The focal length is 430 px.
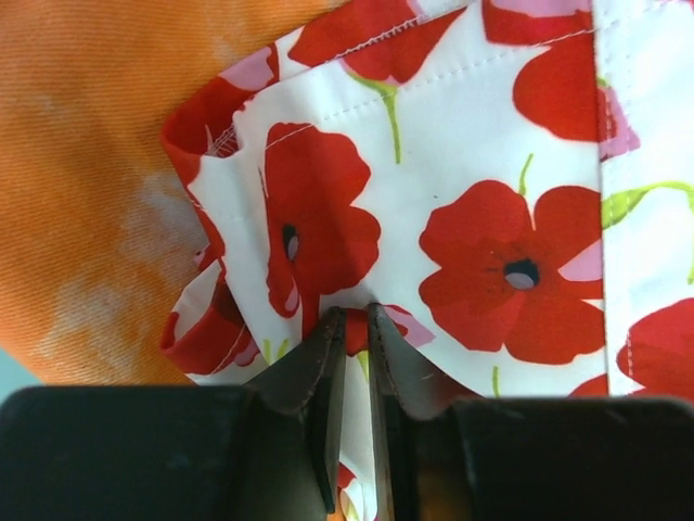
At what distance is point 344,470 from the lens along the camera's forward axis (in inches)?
5.88

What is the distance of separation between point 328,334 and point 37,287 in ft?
0.252

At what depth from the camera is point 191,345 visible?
0.407 feet

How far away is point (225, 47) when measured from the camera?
118 millimetres

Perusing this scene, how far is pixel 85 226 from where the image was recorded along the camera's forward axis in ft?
0.376

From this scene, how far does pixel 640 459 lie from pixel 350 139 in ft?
0.367

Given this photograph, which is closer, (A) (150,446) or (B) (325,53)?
(A) (150,446)

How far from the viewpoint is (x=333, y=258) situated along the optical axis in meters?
0.142

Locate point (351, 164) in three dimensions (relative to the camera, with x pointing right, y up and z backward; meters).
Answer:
(0.000, 0.030, -0.131)

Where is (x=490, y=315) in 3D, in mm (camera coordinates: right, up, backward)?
(45, -17, -137)

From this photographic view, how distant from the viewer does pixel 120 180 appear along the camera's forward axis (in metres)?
0.119

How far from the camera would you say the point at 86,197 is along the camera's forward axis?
114 millimetres

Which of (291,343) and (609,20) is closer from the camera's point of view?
(609,20)

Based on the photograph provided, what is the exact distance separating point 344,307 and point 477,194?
0.189 feet

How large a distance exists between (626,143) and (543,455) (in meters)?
0.109

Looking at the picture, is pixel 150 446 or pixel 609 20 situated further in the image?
pixel 609 20

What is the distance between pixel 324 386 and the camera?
0.086 metres
